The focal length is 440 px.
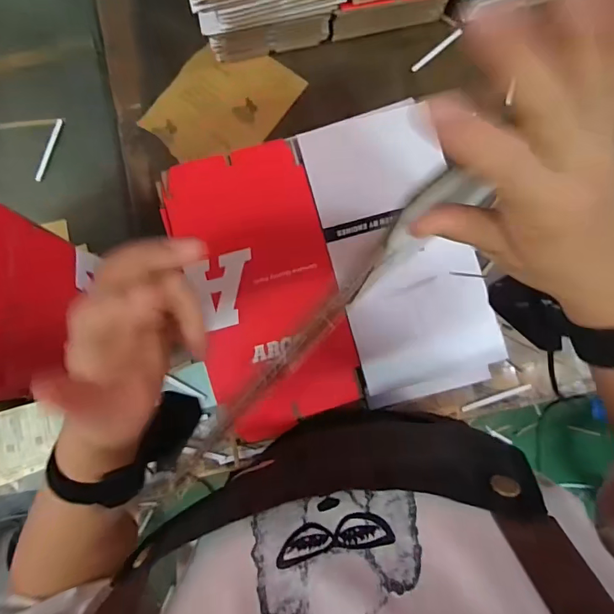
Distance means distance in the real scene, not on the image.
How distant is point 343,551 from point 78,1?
819 mm

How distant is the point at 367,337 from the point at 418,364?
7.3cm

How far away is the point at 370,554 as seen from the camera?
0.740 ft

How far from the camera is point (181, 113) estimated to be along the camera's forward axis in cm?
64.2

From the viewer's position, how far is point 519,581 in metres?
0.204

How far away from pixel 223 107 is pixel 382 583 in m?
0.627

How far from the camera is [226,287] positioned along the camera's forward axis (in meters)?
0.528

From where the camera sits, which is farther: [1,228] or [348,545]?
[1,228]

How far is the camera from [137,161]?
63.3 cm

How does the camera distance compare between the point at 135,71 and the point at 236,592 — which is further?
the point at 135,71

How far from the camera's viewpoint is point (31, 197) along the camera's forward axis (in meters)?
0.623

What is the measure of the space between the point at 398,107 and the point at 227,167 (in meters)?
0.220

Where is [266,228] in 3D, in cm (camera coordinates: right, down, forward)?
(-5.0, -9.8, 54.6)

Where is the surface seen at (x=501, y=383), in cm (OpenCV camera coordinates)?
(26.2, 10.3, 58.9)

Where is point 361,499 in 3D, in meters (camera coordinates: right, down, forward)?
(0.031, 0.110, 0.251)

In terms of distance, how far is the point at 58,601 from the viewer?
0.996 feet

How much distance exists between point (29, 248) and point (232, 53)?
415 millimetres

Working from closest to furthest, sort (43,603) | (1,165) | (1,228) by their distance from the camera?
(43,603) → (1,228) → (1,165)

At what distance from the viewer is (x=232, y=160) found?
542 millimetres

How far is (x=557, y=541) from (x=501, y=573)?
3.1 centimetres

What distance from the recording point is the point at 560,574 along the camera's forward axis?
0.657 ft

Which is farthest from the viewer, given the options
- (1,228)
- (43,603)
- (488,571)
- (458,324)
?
(458,324)

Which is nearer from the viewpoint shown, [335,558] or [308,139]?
[335,558]
